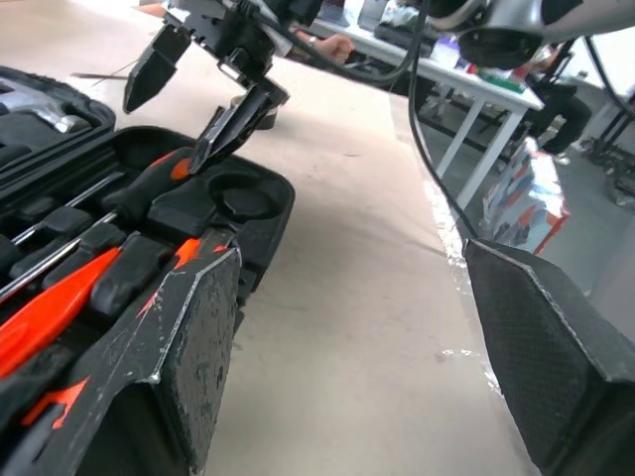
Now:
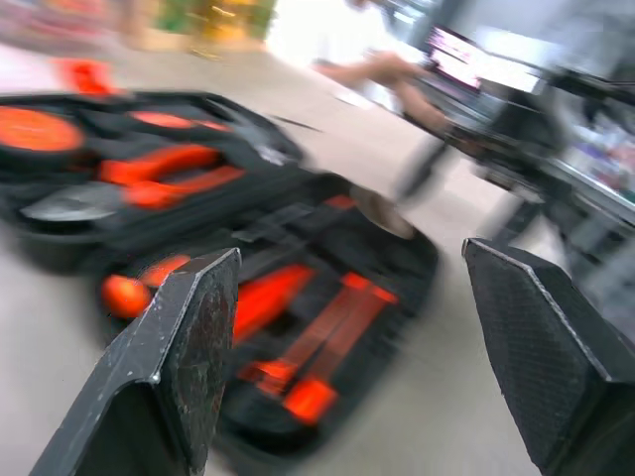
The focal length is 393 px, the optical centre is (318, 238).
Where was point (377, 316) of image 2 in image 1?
hidden
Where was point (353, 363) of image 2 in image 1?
hidden
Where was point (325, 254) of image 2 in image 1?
[146, 224]
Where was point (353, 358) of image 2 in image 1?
hidden
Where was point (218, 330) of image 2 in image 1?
on the gripper
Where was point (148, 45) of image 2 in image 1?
out of view
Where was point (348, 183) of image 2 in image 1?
[168, 133]
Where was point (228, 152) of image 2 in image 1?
out of view
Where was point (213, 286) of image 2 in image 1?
on the gripper
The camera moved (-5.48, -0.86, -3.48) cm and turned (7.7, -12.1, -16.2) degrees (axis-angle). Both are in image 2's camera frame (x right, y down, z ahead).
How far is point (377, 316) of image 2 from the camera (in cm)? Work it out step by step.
Same point in image 1: hidden, so can't triangulate
Depth by eye: about 23.8 cm
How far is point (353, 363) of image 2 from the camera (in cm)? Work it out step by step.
Same point in image 1: hidden, so can't triangulate
Depth by eye: about 20.5 cm
